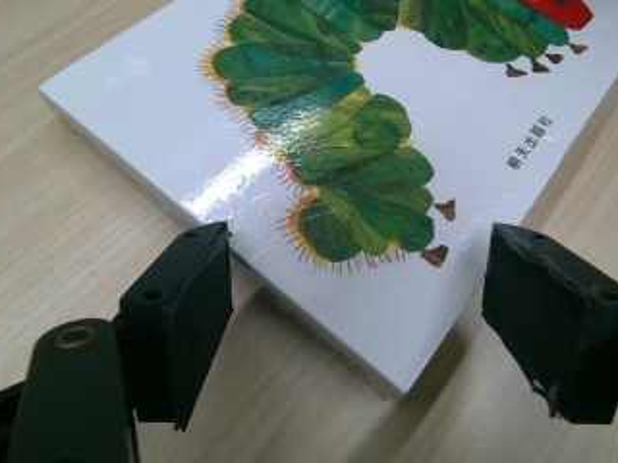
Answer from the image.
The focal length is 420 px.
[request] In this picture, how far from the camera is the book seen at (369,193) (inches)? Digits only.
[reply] 4.0
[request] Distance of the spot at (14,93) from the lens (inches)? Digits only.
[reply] 5.6
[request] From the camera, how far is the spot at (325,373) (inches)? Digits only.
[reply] 4.2
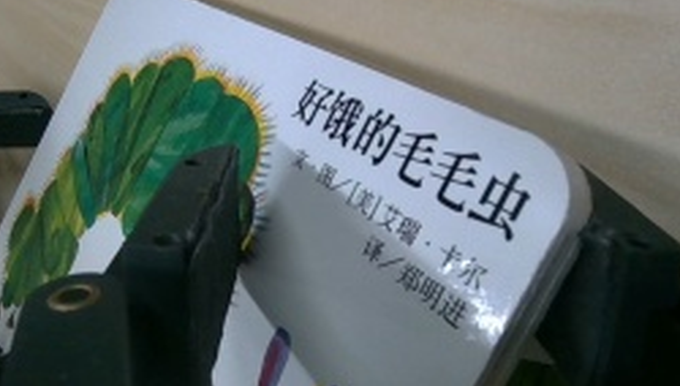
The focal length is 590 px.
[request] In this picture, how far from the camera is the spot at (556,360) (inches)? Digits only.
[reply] 3.3
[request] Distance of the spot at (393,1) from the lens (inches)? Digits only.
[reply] 5.7
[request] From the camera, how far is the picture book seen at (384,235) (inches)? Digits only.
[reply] 3.4
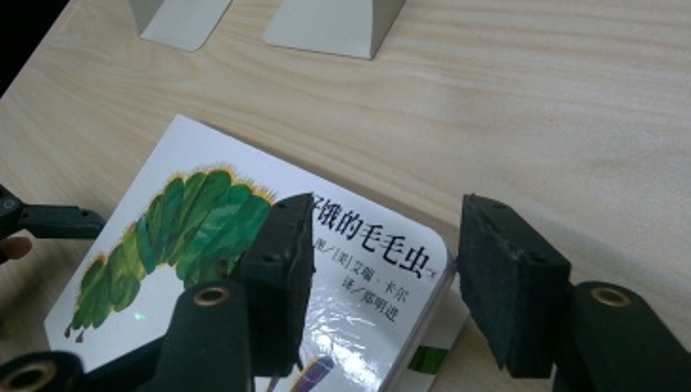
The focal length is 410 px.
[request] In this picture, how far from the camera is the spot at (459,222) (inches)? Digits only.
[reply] 5.7
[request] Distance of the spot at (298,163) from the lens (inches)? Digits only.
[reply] 7.5
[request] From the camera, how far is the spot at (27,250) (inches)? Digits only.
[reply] 9.5
